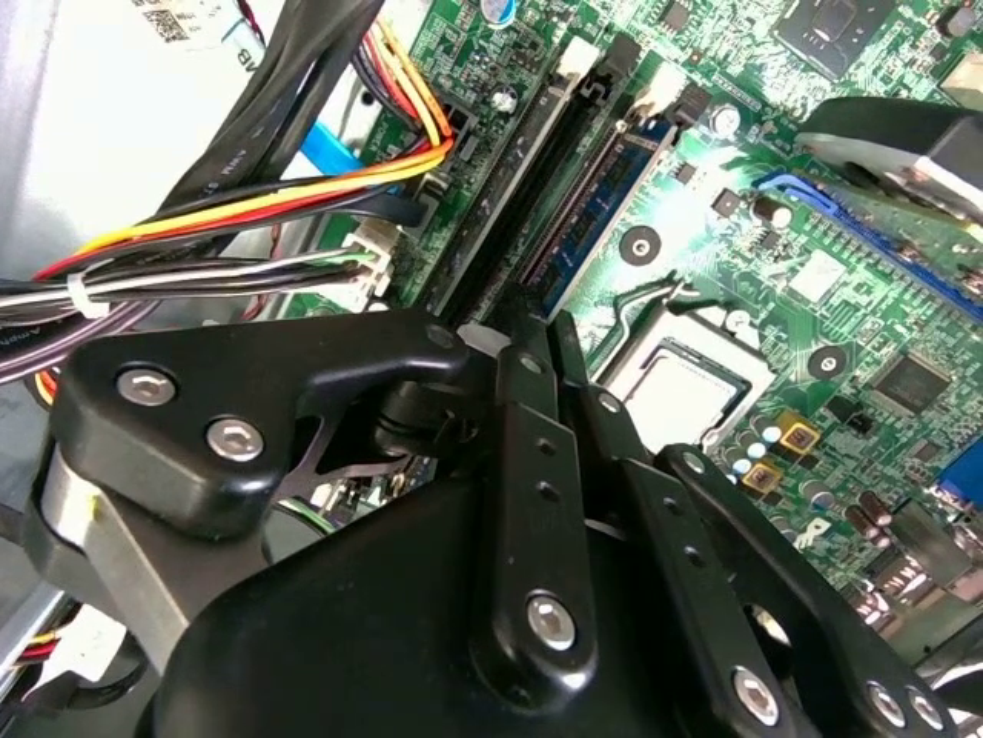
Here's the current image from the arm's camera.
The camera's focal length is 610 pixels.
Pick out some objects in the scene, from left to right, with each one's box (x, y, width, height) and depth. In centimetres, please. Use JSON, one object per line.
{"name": "black plastic part", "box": [51, 311, 416, 227], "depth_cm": 8.8}
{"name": "black cable sleeve", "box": [164, 0, 218, 206], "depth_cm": 9.5}
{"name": "black cable sleeve", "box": [258, 3, 123, 177], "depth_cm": 10.9}
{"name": "green motherboard", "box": [386, 0, 597, 587], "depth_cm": 19.5}
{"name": "blue RAM module", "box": [521, 117, 155, 200], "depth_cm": 16.0}
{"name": "black plastic part", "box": [668, 83, 45, 46], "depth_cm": 14.0}
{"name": "black plastic part", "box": [799, 97, 184, 92], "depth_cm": 9.9}

